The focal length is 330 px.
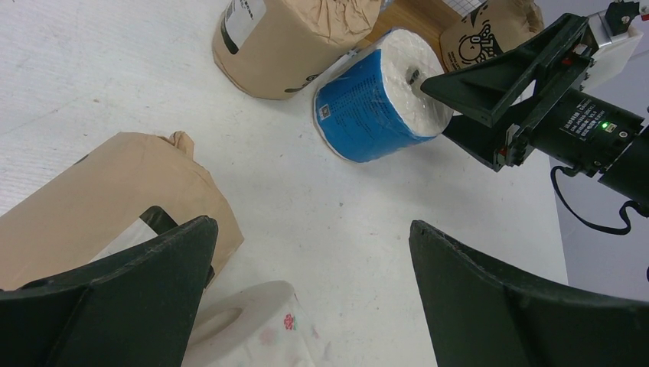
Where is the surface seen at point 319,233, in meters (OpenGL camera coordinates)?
(-0.003, -0.047, -0.344)

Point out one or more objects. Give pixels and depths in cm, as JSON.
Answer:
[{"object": "white dotted roll", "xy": [252, 329], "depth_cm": 18.5}]

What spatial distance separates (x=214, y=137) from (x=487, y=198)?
0.45 m

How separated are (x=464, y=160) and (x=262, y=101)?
348 mm

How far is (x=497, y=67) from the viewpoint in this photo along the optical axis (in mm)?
279

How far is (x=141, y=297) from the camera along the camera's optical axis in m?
0.09

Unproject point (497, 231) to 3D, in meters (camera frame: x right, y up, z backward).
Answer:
(0.286, -0.071, -0.541)

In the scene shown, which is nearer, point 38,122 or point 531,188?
point 38,122

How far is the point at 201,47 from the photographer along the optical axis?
309mm

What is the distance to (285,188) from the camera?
0.33m

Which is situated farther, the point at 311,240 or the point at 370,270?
the point at 370,270

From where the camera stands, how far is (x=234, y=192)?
30.1 cm

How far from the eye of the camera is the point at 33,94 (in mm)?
230

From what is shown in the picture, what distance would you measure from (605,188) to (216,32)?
2.532 feet

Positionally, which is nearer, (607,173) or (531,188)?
(607,173)

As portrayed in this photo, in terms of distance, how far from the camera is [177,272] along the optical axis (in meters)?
0.11

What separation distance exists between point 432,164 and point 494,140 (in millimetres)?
130

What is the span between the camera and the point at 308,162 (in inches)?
13.89
